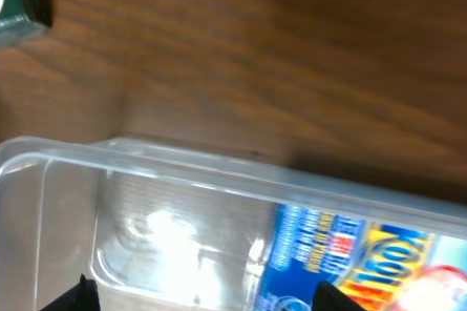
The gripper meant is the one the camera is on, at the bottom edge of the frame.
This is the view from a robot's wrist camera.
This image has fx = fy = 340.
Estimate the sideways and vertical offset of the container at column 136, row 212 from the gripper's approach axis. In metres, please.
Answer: Move the gripper 0.047 meters left and 0.044 meters down.
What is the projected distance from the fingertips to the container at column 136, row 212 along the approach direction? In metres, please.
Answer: 0.132 meters in the pointing direction.
